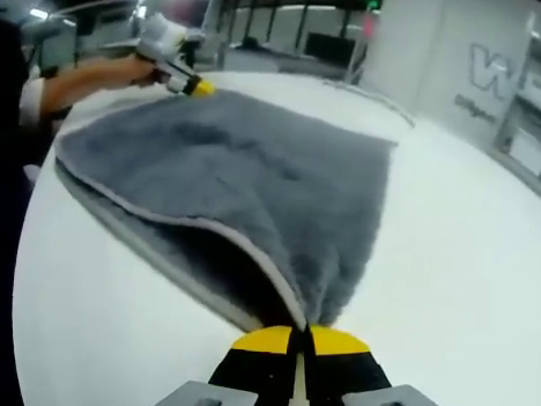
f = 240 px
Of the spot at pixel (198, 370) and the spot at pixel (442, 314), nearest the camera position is the spot at pixel (198, 370).
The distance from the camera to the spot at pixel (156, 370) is 89 millimeters.
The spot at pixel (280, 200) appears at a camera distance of 190 millimeters.
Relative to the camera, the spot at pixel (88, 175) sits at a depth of 175 millimeters.
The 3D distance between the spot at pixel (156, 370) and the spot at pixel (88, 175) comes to 173 millimeters.
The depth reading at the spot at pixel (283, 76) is 844 millimeters.
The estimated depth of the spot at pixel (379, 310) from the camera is 134 millimeters.
